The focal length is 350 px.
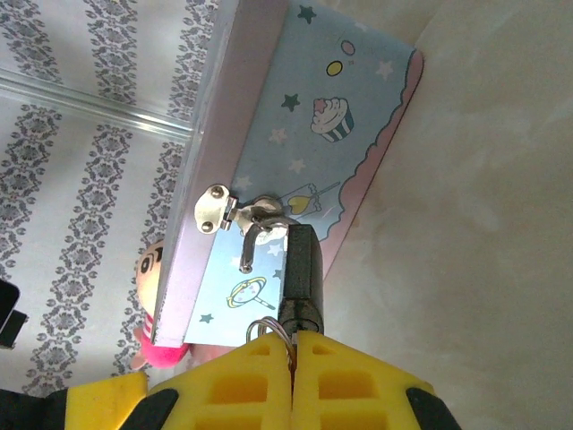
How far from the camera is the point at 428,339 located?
0.359ft

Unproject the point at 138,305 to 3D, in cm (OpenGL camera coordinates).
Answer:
(-29.3, -17.0, -69.2)

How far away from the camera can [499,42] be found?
0.107 metres

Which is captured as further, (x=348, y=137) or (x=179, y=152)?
(x=179, y=152)

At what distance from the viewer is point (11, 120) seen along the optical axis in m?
0.668

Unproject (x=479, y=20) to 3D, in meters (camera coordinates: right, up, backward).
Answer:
(0.064, 0.066, -0.116)

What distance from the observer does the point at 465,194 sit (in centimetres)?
10.8

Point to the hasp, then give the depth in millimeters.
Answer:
[214, 208], 147 millimeters

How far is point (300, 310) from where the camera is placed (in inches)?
3.89

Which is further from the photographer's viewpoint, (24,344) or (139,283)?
(24,344)

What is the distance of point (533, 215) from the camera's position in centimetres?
8.7

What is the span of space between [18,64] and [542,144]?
0.818 m

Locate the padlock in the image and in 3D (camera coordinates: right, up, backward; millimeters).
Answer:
(302,269), at (5, -16, -112)

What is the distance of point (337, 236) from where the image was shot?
0.168m

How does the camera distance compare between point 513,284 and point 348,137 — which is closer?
point 513,284

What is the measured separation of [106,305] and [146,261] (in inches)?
11.35

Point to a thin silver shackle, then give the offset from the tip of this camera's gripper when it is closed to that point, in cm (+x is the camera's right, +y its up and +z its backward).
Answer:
(246, 242), offset (-1.7, 2.5, -5.5)

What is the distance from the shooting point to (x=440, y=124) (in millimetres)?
124

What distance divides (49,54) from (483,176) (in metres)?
0.733

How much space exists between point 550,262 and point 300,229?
0.073m

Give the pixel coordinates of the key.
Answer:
(266, 328)
